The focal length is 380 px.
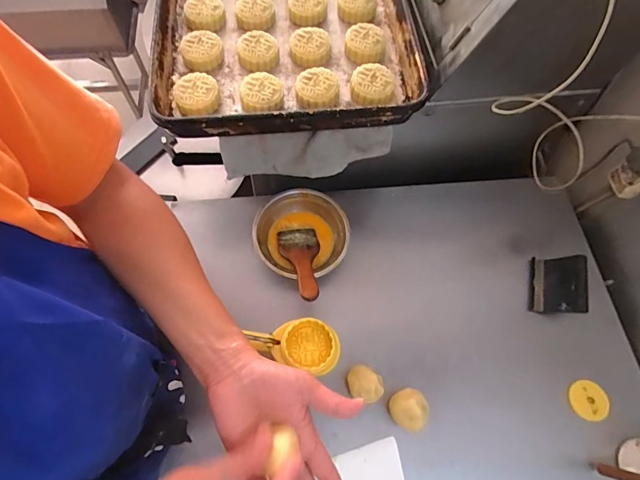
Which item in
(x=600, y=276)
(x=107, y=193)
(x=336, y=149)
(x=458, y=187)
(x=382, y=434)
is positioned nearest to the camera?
(x=107, y=193)

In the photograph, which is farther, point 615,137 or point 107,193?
point 615,137

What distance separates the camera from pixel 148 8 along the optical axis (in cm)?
61.0

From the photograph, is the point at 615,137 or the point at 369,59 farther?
the point at 615,137

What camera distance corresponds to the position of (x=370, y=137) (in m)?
0.66

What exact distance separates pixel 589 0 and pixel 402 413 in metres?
0.58

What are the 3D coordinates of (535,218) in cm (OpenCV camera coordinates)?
(42.8, -4.4, 78.5)

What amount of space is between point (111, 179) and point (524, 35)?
54.8 cm

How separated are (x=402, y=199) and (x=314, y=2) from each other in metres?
0.46

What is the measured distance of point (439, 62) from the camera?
2.011 ft

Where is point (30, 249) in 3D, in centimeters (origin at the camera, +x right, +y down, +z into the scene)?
(-20.9, 0.7, 26.2)

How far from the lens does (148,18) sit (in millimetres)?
604

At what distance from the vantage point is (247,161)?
659 millimetres

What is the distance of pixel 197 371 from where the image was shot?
1.243 ft

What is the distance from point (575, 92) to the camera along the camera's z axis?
643 mm

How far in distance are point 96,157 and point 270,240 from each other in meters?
0.36

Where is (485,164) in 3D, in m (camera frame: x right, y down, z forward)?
(0.297, -0.136, 0.703)

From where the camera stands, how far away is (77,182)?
0.35 metres

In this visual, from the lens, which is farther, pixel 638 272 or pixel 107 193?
pixel 638 272

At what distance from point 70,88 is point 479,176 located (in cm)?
67.7

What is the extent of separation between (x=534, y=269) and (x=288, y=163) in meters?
0.48

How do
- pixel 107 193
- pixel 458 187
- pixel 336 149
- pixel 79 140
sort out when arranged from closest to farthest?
pixel 79 140, pixel 107 193, pixel 336 149, pixel 458 187

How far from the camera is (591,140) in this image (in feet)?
2.32
